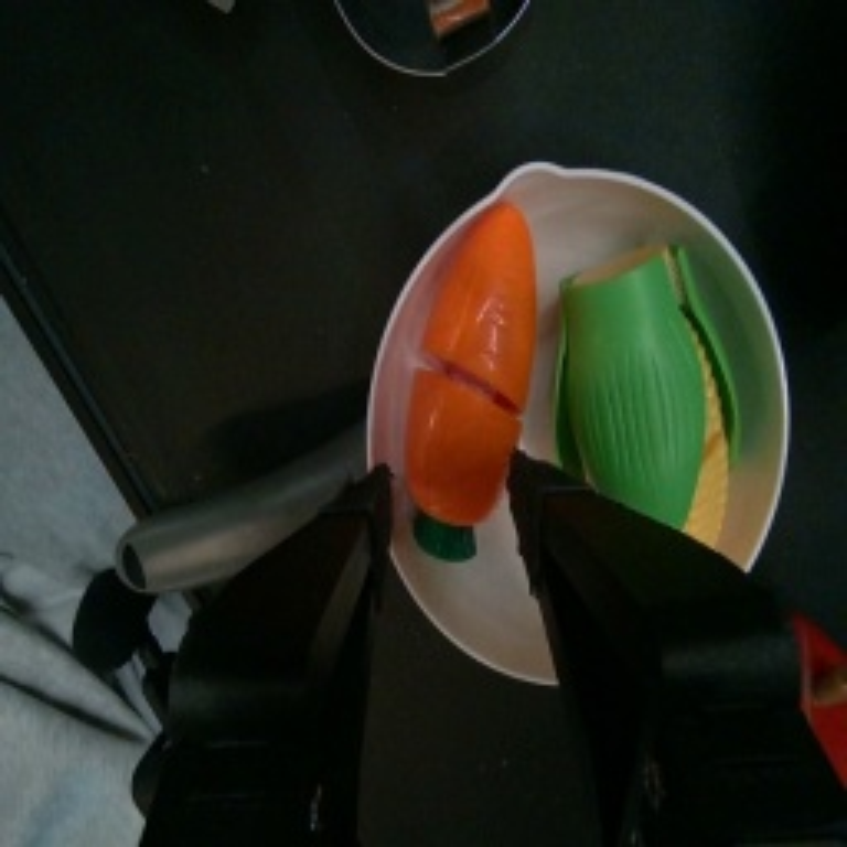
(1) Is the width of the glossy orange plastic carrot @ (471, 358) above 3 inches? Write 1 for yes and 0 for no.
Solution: 0
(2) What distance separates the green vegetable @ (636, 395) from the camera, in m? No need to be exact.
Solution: roughly 0.13 meters
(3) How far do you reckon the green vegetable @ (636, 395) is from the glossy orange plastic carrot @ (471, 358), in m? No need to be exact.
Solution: roughly 0.05 meters
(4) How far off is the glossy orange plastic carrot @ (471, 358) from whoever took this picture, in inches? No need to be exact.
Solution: roughly 6 inches
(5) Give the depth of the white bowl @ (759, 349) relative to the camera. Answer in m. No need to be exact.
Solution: roughly 0.14 meters
